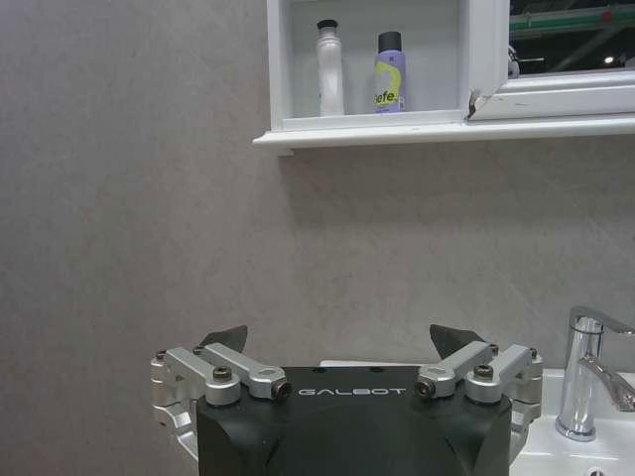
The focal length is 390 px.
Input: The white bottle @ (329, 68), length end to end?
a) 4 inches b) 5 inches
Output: b
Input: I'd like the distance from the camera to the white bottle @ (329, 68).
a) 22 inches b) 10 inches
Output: a
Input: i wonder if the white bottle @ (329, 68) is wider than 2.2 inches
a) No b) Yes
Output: a
